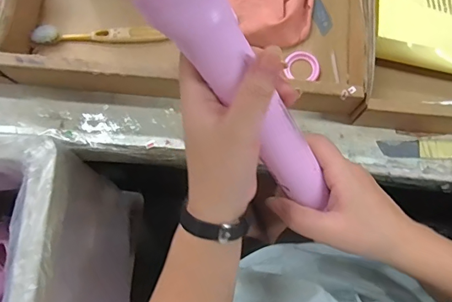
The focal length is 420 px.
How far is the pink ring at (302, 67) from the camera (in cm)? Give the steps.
Edge pixels: (285, 68), (320, 68)
True size ≈ 3.7 cm
Size in the image = 320 - 285 = 35 px
Distance from the camera = focal length · true size / size in the image = 420 · 3.7 / 35 = 44.4 cm
